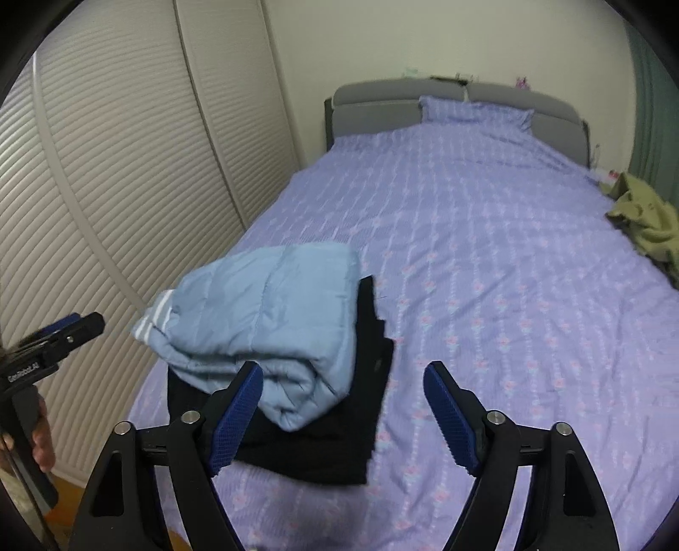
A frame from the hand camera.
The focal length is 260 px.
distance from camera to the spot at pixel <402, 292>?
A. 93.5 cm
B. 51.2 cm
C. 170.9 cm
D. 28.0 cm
B. 51.2 cm
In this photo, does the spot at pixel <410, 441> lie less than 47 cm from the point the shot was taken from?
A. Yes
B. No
A. Yes
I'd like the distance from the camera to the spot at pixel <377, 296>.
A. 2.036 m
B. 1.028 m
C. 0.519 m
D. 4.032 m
C. 0.519 m
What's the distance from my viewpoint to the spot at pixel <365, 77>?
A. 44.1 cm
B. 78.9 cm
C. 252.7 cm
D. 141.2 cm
D. 141.2 cm
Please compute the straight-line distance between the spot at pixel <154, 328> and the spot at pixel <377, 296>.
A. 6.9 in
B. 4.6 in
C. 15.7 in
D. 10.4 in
C. 15.7 in
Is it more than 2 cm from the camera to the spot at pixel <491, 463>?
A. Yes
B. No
A. Yes
